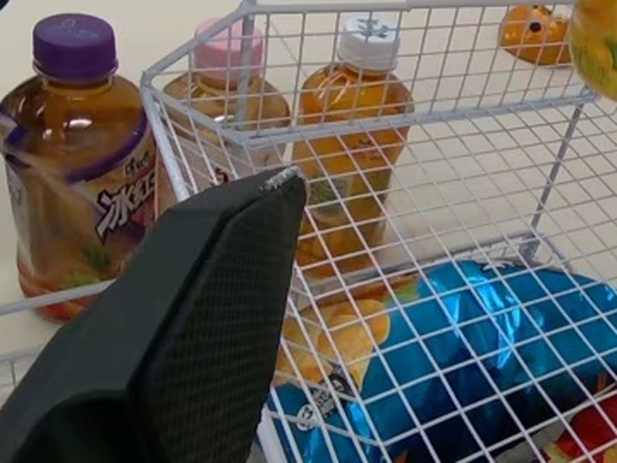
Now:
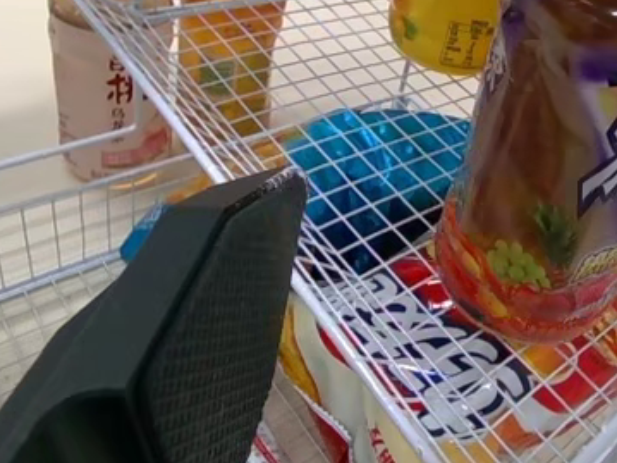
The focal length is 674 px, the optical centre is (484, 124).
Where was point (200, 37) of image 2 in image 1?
[311, 156]
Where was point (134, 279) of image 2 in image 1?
on the gripper
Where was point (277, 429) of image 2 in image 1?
out of view
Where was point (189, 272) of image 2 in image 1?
on the gripper
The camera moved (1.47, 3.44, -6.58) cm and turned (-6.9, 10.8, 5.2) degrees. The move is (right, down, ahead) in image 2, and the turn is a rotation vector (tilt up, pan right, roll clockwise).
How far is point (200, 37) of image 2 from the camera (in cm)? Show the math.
In image 1: (311, 156)
Lens distortion: small
With the camera's turn undone = (311, 156) rotated by (6.9, -10.8, -5.2) degrees = (167, 97)
Shift in y = 97 − 37 = 60 px
Pixels from centre = 97 − 124 = -27 px
Depth = (focal length × move down − pixels from centre × move ahead) / shift = (674 × 3.44 − (-27) × (-6.58)) / 60 = (2318.56 − 177.66) / 60 = 2140.9 / 60 = 35.7 cm
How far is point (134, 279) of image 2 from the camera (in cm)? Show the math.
In image 1: it moves with the camera, so can't triangulate
Estimated depth ≈ 6.5 cm
